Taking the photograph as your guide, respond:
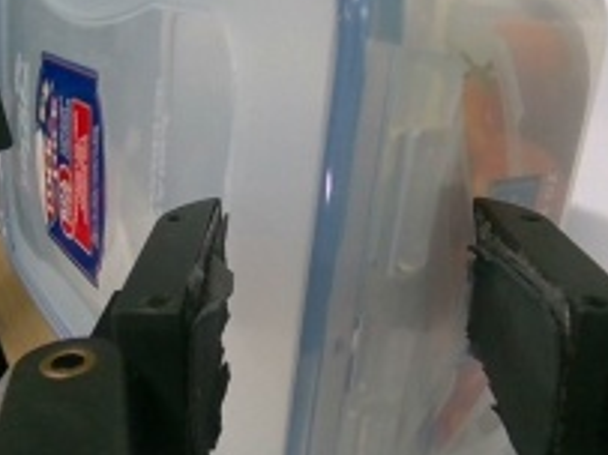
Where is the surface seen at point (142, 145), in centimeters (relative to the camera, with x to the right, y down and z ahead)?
(-4.0, -2.1, 16.2)

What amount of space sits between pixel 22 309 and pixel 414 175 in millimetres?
327

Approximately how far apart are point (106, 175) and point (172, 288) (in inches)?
4.66

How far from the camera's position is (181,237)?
0.283 feet

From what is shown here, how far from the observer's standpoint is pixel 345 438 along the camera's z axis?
92 mm

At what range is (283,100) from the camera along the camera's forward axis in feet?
0.306

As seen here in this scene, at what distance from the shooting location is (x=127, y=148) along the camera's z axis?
17.0cm

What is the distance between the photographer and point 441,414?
0.118m

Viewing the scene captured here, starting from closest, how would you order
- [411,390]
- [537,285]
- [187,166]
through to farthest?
[537,285]
[411,390]
[187,166]

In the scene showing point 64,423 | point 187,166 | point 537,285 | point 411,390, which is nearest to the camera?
point 64,423

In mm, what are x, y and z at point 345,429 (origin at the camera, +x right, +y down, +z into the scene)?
(6, 28, 92)

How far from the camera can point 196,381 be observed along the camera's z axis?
7.3 centimetres

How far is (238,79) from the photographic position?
0.105 metres

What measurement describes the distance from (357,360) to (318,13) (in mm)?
47

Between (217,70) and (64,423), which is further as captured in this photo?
(217,70)

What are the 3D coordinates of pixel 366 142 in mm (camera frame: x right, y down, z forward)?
(8, -11, 81)

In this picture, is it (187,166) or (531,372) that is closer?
(531,372)

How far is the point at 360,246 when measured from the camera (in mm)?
84

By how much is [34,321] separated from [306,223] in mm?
299

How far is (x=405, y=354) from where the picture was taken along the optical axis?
0.317 ft

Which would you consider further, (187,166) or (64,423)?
(187,166)

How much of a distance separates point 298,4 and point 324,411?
5.5 cm
